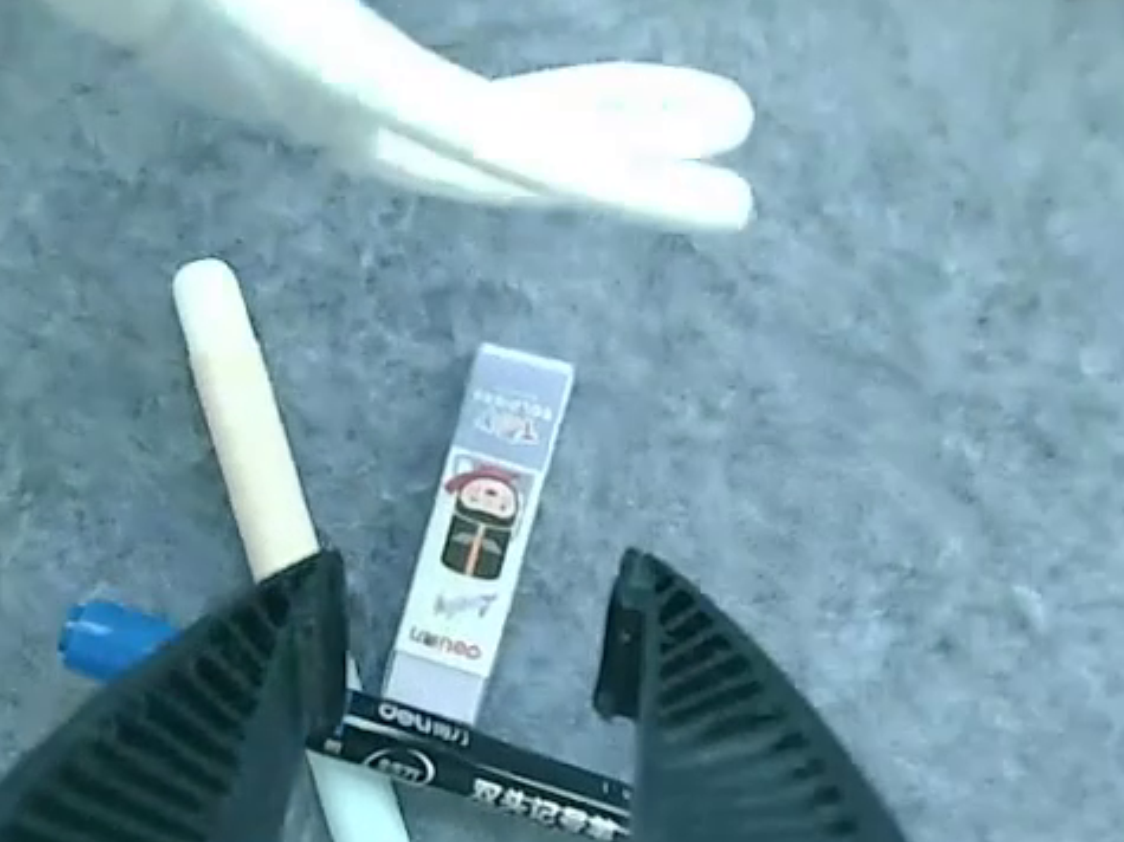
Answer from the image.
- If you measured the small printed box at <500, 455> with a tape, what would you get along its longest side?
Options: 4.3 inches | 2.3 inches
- 2.3 inches
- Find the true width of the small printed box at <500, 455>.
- 0.6 inches
